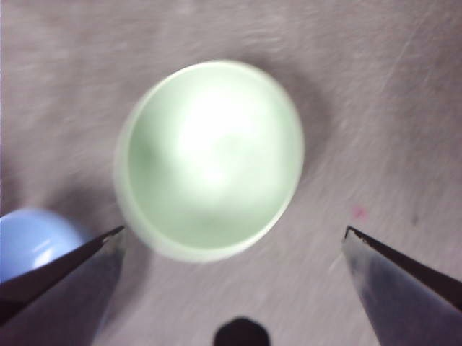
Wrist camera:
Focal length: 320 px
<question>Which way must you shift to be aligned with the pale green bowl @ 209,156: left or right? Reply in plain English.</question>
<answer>The pale green bowl @ 209,156? left.</answer>
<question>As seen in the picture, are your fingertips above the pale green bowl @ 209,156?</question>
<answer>No.</answer>
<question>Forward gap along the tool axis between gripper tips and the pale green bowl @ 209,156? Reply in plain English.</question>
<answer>6.2 inches forward.</answer>
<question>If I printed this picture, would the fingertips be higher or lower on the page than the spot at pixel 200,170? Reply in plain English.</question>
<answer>The fingertips are lower in the picture.</answer>
